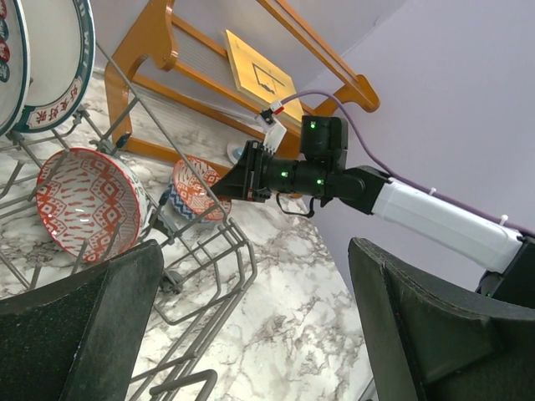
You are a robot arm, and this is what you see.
Question: To reach where the plate located at (60, 24) sits, must the rack located at (216, 288) move closer to the camera or farther from the camera?
Answer: closer

Question: Along the horizontal axis of the image, is the rack located at (216, 288) left or right of the plate located at (60, 24)?
Answer: right

Question: With the wrist camera held in place, toward which side should the red-patterned bowl located at (94, 194) be moved to centre it horizontally in the image?
Answer: right

Question: Hey, in this wrist-cam shot, is the rack located at (216, 288) down or up from the plate located at (60, 24)?
Answer: down

Question: The rack located at (216, 288) won't move. To reach it, does the red-patterned bowl located at (94, 194) go up or down in the image?
Answer: down

